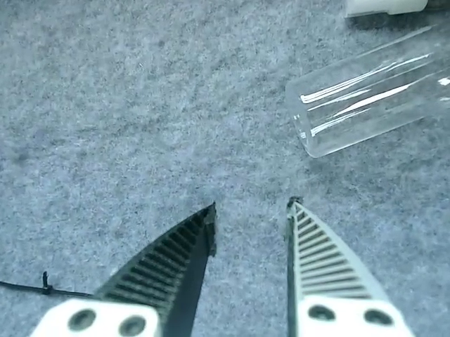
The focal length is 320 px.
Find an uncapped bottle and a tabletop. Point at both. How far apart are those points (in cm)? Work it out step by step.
Uncapped bottle: at (373, 106), depth ≈ 18.2 cm
Tabletop: at (106, 106), depth ≈ 20.9 cm
Gap in the image plane ≈ 16.3 cm
Depth gap = 20.9 − 18.2 = 2.7 cm
Distance = √(gap in the image plane² + depth gap²) = √(16.3² + 2.7²) = 16.5 cm
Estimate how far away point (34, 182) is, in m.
0.211
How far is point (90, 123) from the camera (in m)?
0.209
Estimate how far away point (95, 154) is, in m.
0.206
